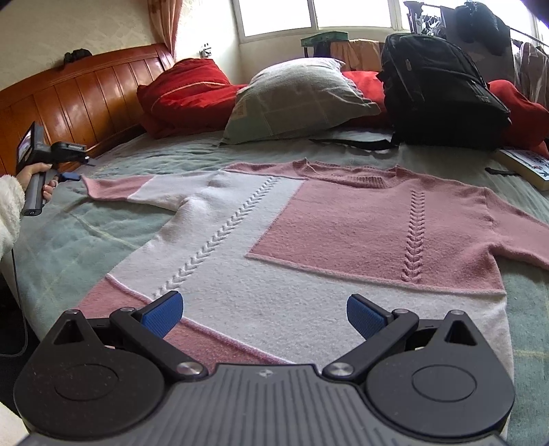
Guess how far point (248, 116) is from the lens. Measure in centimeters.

68.3

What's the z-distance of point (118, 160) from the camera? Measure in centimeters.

83.3

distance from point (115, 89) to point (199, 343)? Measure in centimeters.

144.8

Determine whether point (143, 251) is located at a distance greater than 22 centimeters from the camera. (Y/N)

Y.

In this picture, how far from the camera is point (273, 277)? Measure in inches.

9.8

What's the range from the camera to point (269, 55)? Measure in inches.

83.2

